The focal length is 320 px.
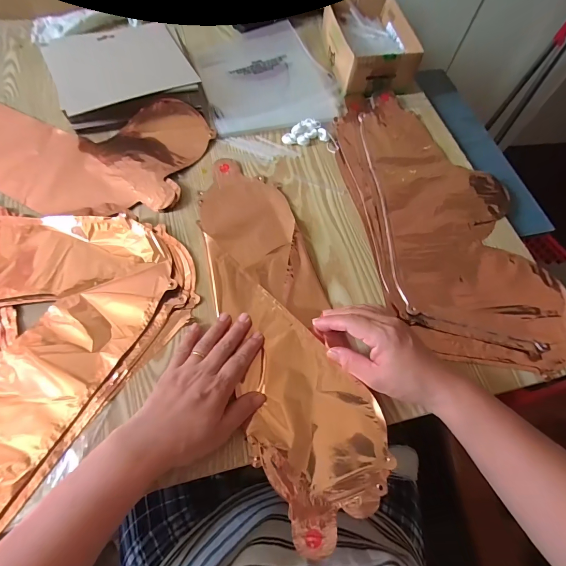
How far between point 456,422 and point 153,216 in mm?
429

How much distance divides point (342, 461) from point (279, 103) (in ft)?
1.80

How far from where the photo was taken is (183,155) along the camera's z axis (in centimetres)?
48.8

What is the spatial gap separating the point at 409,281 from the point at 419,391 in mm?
155

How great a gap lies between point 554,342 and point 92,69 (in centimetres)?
74.3

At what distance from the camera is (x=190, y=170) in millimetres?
478

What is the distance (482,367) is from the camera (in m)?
0.37

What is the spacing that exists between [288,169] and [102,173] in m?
0.27

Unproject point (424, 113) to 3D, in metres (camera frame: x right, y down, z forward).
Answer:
(0.250, -0.300, 0.569)

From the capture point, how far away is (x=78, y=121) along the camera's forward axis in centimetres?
48.3

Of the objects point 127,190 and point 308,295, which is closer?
point 308,295

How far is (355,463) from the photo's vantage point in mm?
314

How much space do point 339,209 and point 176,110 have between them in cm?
30.2

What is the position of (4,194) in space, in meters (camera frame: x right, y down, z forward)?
(-0.382, -0.121, 0.443)

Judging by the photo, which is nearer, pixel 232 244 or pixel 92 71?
pixel 232 244

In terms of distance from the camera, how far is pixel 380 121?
53.7cm

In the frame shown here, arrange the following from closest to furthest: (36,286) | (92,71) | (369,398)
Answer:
(369,398), (36,286), (92,71)

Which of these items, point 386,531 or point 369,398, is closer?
point 369,398

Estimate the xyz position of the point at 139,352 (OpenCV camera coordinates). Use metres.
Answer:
(-0.158, 0.077, 0.355)

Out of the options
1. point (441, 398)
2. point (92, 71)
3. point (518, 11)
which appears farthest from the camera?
point (518, 11)

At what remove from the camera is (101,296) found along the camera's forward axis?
1.227 ft

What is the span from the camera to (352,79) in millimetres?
544

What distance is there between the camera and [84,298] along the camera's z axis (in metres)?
0.37
